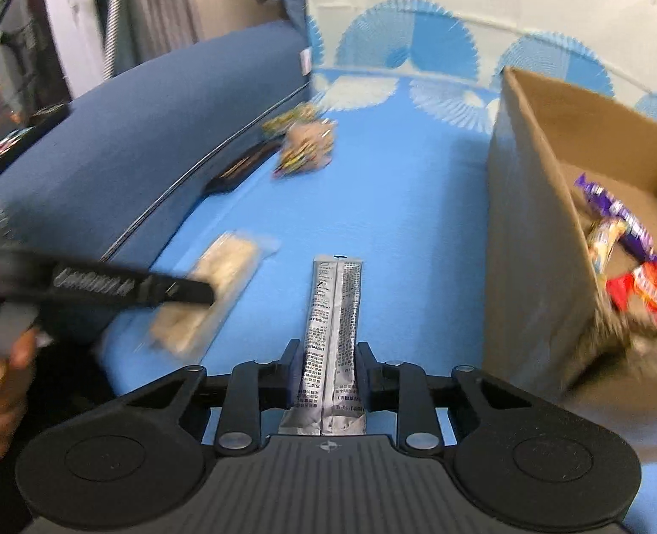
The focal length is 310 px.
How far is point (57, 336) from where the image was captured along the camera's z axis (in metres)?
0.19

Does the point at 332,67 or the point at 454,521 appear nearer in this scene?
the point at 454,521

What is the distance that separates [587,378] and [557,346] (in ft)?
0.06

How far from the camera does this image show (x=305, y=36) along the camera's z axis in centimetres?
49.8

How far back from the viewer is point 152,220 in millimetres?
286

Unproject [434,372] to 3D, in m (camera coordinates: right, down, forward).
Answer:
(0.067, 0.067, 0.188)

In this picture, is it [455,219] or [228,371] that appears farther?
[455,219]

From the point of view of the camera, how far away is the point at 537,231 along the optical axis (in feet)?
0.40

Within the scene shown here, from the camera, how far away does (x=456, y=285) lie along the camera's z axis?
0.23 meters

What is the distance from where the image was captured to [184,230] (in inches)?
12.36

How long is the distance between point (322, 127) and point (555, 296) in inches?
12.89

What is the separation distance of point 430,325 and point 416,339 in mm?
15

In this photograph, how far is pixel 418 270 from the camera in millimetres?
246

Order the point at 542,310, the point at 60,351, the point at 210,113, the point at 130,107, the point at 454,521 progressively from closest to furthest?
the point at 454,521 < the point at 542,310 < the point at 60,351 < the point at 130,107 < the point at 210,113

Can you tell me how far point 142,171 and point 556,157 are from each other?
18.28 inches

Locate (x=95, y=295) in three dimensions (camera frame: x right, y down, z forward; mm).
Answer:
(-90, 11, 99)

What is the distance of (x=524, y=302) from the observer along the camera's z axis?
0.419 feet

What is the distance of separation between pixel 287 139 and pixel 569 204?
0.32 m

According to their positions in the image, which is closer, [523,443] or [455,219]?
[523,443]

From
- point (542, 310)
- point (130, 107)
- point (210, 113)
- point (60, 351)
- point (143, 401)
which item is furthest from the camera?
point (210, 113)

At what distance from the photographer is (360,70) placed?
53.3 centimetres

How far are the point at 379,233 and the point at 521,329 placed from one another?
0.17 m

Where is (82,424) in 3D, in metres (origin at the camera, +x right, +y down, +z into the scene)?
(-0.056, 0.035, 0.049)
